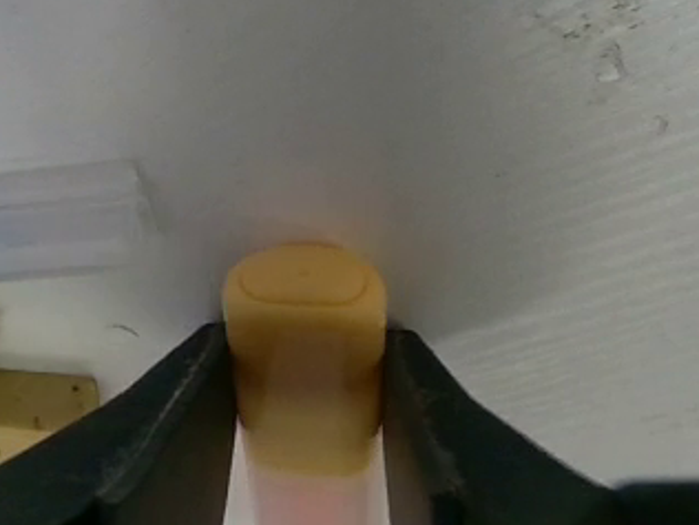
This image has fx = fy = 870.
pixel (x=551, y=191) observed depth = 125 millimeters
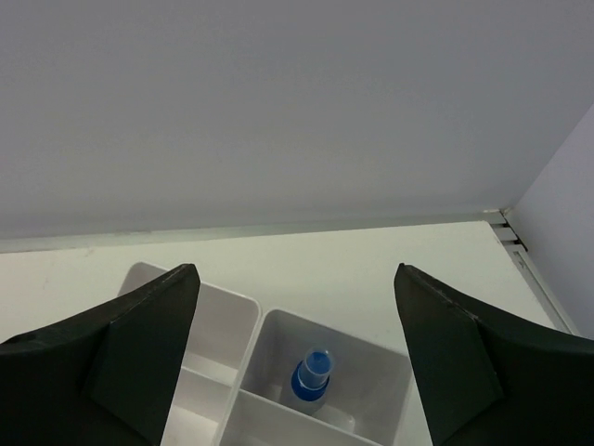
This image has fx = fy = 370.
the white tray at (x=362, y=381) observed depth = 245 millimeters
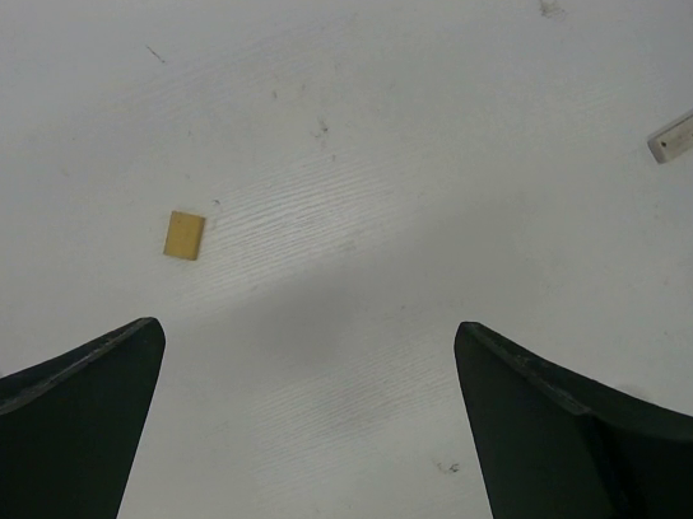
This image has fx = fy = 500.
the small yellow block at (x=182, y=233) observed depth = 351 millimeters
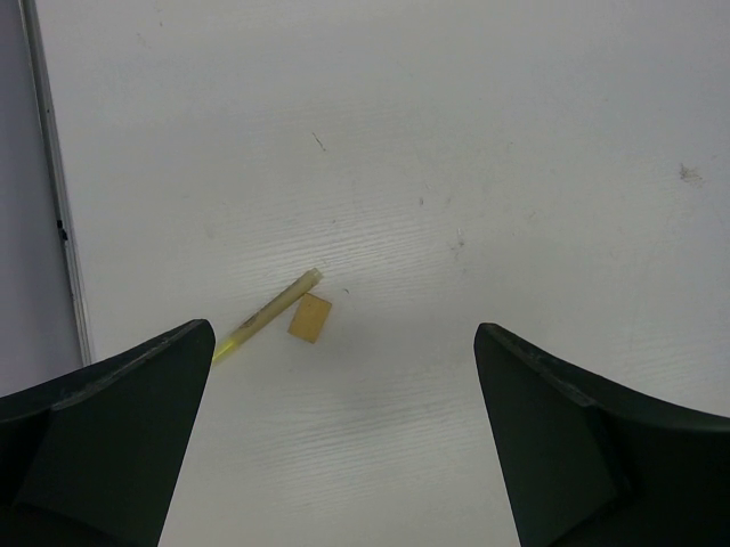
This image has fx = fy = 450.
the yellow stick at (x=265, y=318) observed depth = 330 millimeters
